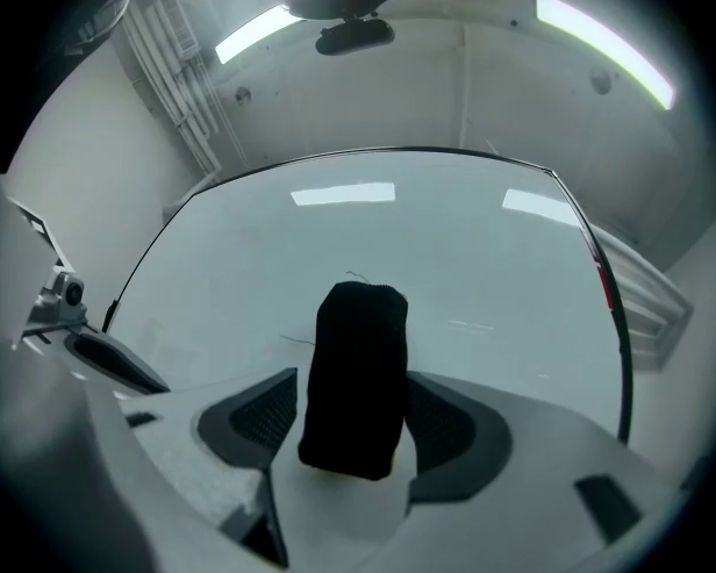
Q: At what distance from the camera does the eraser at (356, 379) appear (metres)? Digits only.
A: 0.09
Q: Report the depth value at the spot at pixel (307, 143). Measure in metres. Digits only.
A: 1.71
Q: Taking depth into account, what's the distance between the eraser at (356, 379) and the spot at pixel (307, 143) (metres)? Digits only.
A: 2.47
